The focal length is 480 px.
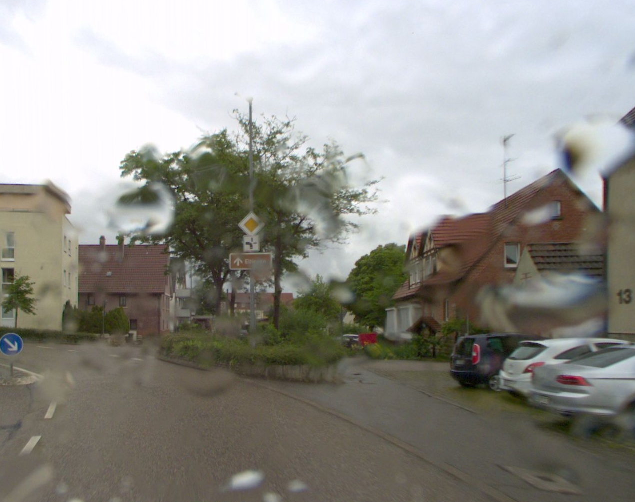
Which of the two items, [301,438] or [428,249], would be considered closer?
[301,438]

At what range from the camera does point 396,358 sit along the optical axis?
100 feet

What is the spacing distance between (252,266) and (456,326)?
16342 millimetres

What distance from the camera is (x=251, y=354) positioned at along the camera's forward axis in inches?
521

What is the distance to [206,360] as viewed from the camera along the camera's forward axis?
49.4ft

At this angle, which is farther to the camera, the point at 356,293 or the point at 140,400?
the point at 356,293

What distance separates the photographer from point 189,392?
9870mm

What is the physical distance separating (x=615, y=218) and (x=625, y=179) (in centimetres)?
108

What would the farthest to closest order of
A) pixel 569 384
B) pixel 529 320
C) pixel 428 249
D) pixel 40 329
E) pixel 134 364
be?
pixel 428 249 → pixel 40 329 → pixel 529 320 → pixel 134 364 → pixel 569 384

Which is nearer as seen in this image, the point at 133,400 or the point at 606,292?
the point at 133,400

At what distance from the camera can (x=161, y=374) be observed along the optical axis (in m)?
12.9

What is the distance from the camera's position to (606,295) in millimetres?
16588

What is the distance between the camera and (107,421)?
6.80m

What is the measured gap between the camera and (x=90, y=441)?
557 centimetres

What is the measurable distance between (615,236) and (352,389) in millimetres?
9148

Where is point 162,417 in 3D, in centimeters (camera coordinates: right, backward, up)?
(-248, -720, -262)

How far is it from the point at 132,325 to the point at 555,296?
129 feet

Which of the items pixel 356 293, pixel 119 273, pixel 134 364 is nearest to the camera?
pixel 134 364

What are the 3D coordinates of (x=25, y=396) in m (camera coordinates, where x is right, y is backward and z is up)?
(-6.17, -8.89, -2.97)

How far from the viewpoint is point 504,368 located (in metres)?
12.6

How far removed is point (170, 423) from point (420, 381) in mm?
11789

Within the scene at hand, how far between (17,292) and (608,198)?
31481mm

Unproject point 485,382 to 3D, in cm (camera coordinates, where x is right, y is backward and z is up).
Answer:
(435, -1421, -357)
